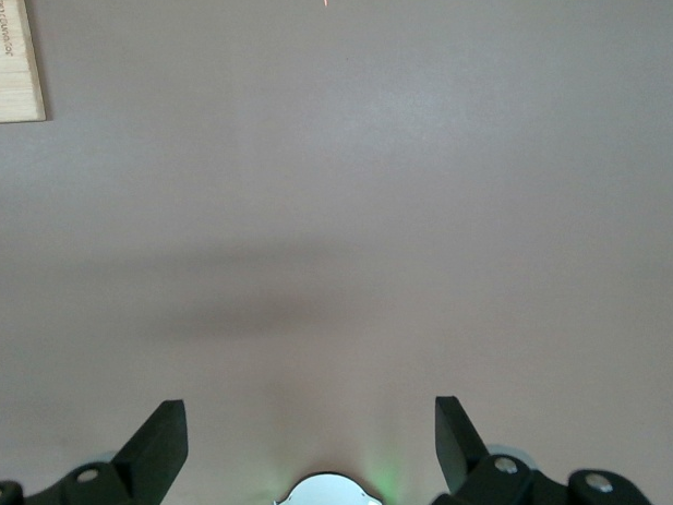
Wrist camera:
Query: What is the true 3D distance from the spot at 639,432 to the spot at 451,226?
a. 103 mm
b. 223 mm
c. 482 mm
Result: c.
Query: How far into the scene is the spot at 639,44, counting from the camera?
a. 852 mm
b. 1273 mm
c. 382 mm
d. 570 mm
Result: d.
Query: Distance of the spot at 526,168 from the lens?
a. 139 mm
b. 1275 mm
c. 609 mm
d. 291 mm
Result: c.
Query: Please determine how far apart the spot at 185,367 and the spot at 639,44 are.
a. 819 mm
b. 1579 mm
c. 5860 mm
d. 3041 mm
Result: a.
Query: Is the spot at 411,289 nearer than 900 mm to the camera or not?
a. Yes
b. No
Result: a.
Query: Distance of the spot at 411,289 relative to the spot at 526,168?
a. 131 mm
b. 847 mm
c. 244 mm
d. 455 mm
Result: c.
